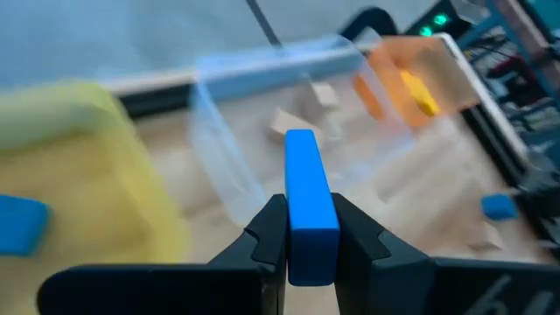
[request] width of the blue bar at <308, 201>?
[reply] 15 millimeters
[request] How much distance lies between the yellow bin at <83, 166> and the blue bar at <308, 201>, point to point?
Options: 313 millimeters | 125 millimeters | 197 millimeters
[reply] 197 millimeters
